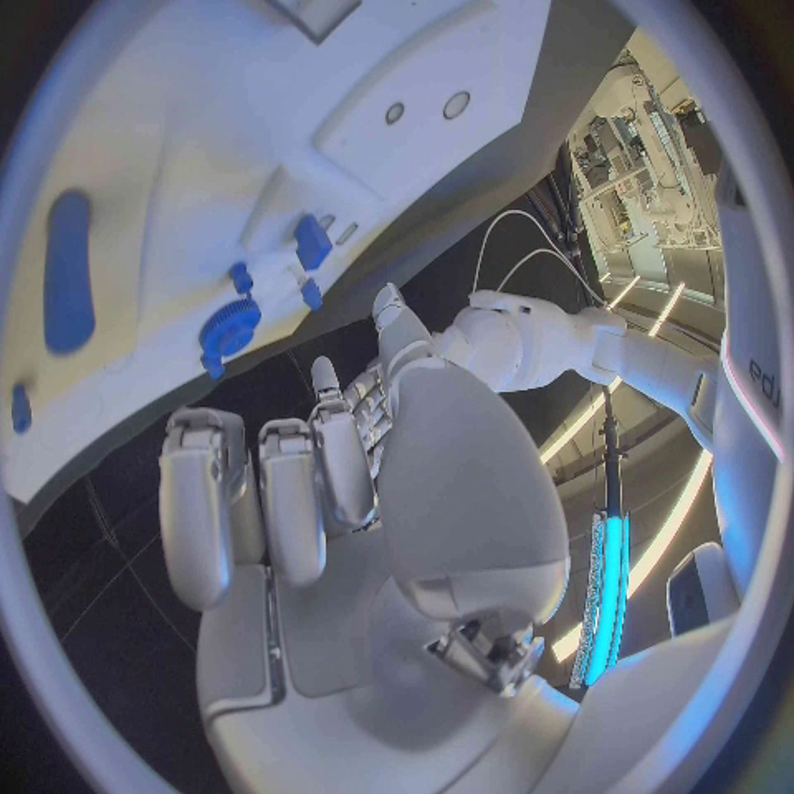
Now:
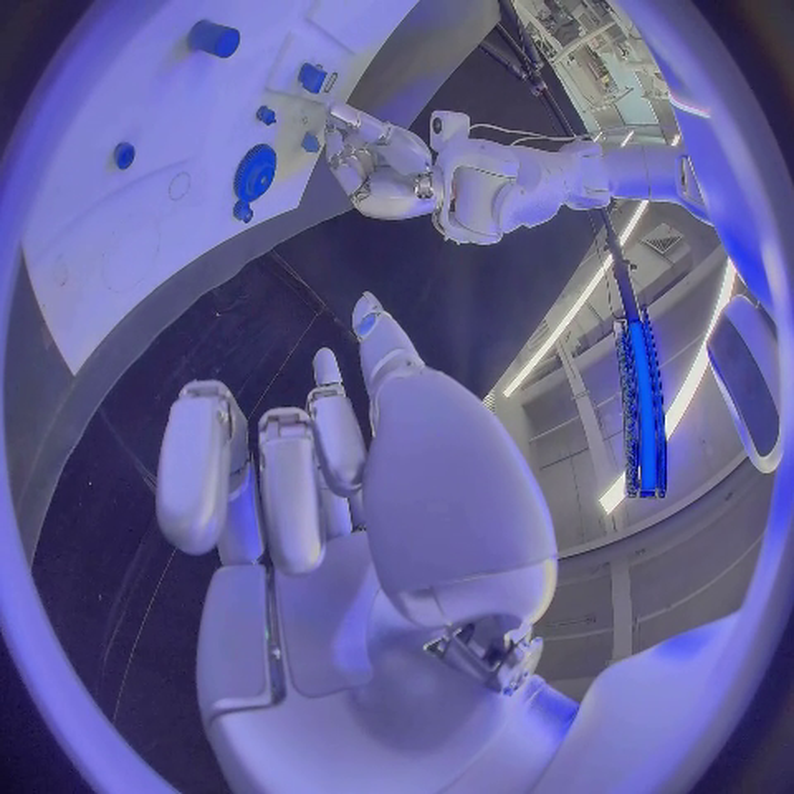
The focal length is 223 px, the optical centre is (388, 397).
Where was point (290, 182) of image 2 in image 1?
[282, 318]
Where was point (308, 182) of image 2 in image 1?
[307, 313]
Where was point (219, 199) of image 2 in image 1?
[180, 355]
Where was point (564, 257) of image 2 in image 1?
[557, 407]
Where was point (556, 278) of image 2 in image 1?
[545, 427]
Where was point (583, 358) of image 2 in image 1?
[558, 491]
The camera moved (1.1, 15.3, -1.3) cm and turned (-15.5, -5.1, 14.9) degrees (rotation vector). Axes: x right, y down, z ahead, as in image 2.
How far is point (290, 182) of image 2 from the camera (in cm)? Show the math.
Same point in image 1: (282, 318)
Lens distortion: too large to triangulate
Depth by eye ≈ 27.1 cm
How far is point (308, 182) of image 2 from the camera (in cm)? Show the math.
Same point in image 1: (307, 313)
Lens distortion: too large to triangulate
Depth by eye ≈ 31.8 cm
